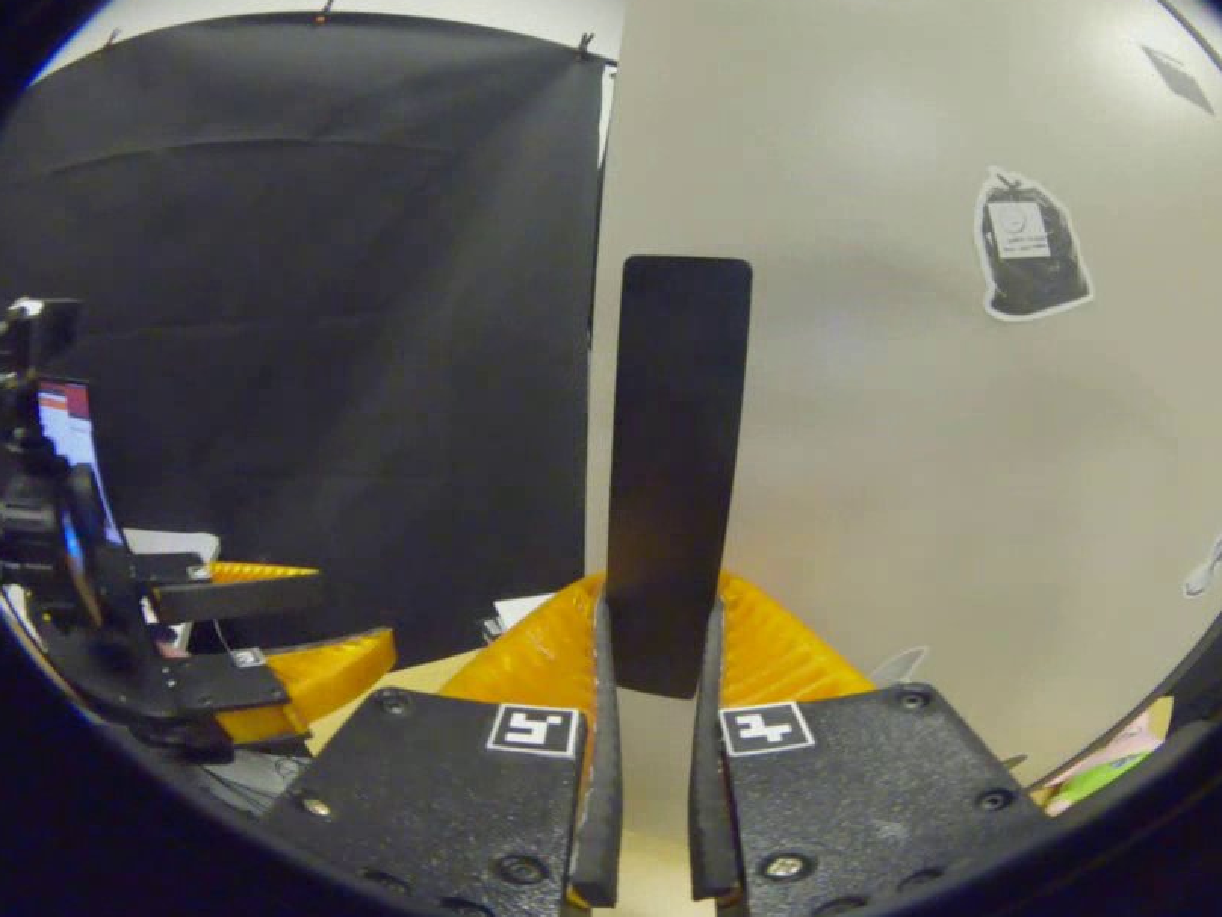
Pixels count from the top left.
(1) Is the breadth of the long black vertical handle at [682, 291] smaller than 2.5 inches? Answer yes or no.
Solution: Yes
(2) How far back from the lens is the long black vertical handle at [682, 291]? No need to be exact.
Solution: 5 inches
